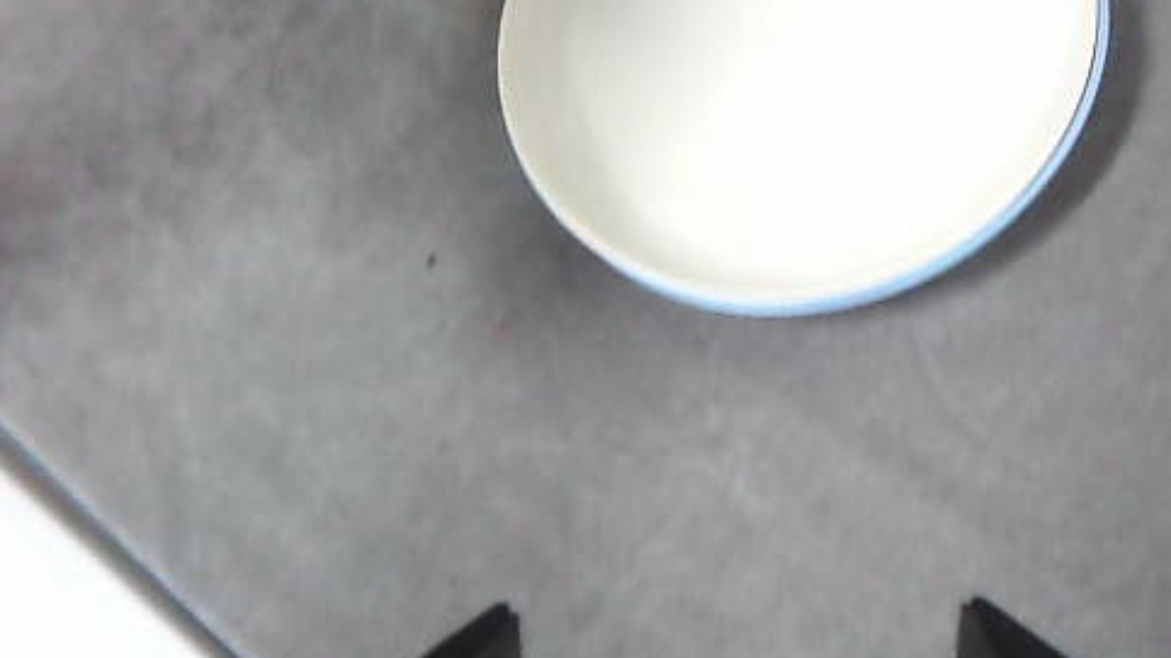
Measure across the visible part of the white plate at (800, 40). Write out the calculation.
Physical span ~ 20.4 cm
Edges: (499, 57), (1104, 57)
Apparent span = 1104 - 499 = 605 px
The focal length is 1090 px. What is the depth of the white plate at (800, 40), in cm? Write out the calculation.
Depth = focal length * physical span / apparent span = 1090 * 20.4 / 605 = 36.8 cm
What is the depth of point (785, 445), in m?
0.357
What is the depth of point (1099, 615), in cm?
31.5
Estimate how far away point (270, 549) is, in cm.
39.4
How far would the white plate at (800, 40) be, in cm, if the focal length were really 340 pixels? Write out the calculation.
Depth = focal length * physical span / apparent span = 340 * 20.4 / 605 = 11.5 cm
